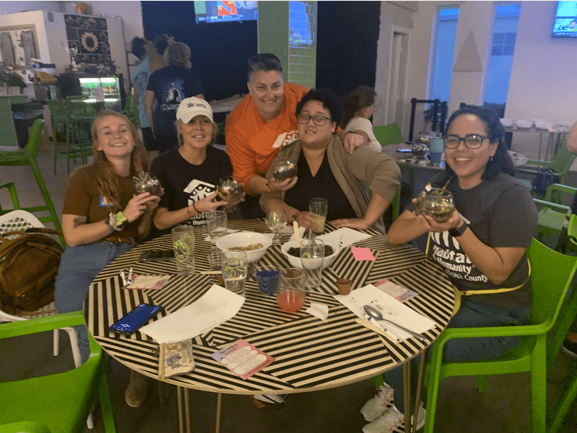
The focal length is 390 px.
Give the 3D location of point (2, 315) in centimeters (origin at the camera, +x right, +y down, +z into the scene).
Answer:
(-120, 42, 165)

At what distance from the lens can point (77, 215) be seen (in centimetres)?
192

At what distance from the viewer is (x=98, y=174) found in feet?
6.55

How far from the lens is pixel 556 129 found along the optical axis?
583 cm

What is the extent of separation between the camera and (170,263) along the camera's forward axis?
1.68 m

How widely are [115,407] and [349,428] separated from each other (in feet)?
3.77

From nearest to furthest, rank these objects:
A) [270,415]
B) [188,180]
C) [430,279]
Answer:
[430,279] < [270,415] < [188,180]

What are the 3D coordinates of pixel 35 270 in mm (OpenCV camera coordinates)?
(-1193, 254, 1849)

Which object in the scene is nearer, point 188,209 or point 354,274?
point 354,274

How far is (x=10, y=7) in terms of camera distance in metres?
9.80

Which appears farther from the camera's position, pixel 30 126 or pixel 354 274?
pixel 30 126

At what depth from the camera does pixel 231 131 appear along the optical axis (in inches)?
107

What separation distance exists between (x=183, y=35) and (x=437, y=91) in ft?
19.6

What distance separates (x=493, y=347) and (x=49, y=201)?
341cm

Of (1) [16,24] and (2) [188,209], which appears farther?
(1) [16,24]

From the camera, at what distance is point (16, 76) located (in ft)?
27.9

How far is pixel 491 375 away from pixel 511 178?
119cm

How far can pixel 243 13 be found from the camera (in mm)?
5203

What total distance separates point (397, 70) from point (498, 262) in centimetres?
739

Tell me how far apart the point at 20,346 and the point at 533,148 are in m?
7.66

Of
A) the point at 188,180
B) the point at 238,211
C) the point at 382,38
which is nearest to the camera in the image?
the point at 188,180

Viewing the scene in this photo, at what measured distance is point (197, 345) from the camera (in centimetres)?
114

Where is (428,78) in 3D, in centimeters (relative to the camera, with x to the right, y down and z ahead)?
(292, -289, 820)
